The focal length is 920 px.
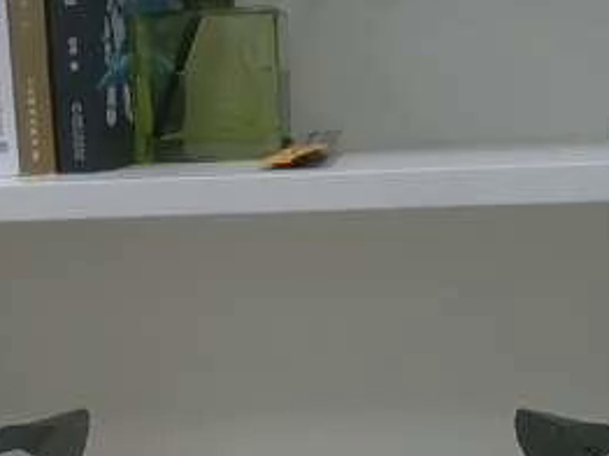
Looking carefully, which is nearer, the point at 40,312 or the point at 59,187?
the point at 59,187

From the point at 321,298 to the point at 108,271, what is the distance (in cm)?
16.1

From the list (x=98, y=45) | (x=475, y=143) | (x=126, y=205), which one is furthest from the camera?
(x=475, y=143)

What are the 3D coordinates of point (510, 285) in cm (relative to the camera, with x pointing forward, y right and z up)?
(66.8, 14.7, -4.1)

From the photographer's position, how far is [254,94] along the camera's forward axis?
53.2 cm

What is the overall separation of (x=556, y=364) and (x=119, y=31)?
15.42 inches

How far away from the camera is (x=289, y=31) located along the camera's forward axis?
0.65 meters

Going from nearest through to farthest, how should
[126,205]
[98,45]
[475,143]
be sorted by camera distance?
[126,205] < [98,45] < [475,143]

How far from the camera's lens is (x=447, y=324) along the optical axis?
67.4 centimetres

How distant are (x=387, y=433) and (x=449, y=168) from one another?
0.32 meters

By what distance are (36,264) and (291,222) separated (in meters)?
0.20

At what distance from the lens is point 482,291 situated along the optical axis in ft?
2.20

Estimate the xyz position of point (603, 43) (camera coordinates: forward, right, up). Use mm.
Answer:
(643, 207, 128)

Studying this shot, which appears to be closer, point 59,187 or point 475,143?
point 59,187

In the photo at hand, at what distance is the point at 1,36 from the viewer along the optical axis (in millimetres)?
474

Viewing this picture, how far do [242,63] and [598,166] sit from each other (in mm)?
213

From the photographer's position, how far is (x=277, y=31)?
53.3cm

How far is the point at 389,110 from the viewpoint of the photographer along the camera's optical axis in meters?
0.66

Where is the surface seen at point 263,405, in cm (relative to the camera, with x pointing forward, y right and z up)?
(68.9, -3.1, -13.4)

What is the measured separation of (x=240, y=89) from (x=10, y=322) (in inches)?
11.28

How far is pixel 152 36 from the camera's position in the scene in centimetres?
53.5

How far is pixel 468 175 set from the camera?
42.4 cm
